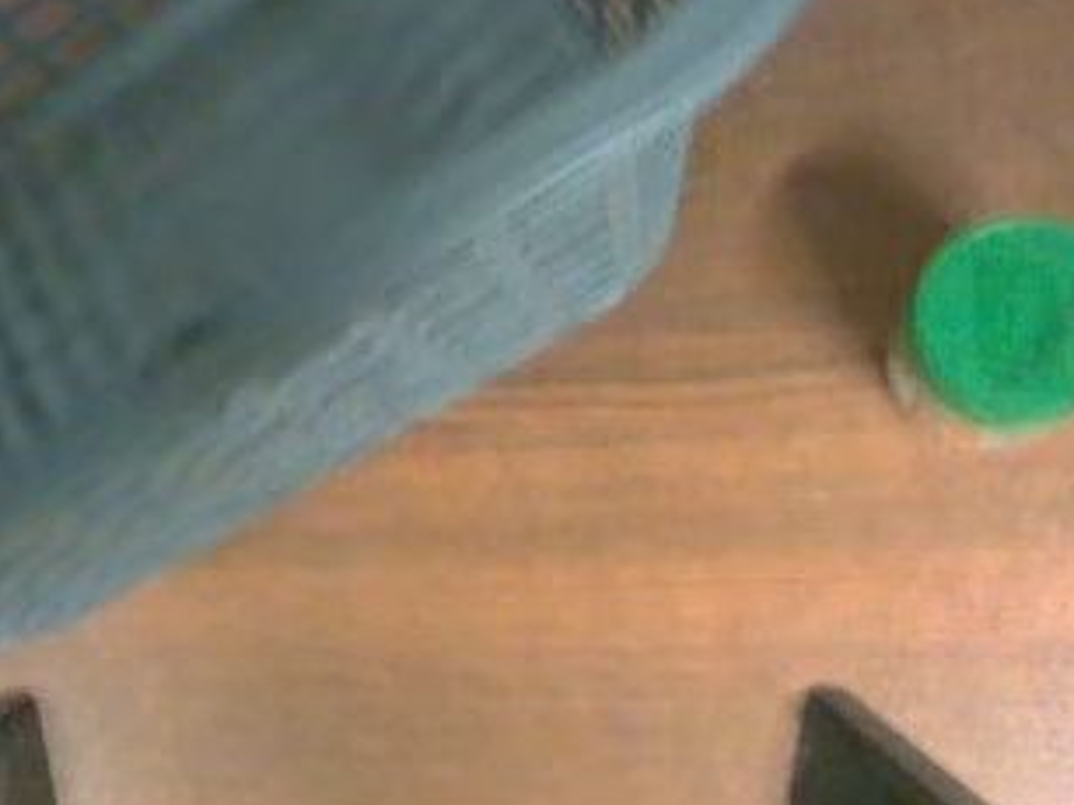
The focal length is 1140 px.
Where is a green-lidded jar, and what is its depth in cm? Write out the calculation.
Location: (1019, 334)
Edges: (983, 433), (1059, 223)
Size in pixels = sqrt((1059 - 983)^2 + (433 - 223)^2) = 223 px
True size: about 7.2 cm
Distance from the camera = focal length * true size / size in pixels = 1140 * 7.2 / 223 = 36.8 cm
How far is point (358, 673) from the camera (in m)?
0.480
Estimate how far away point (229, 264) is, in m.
0.509
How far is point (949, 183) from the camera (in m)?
0.455
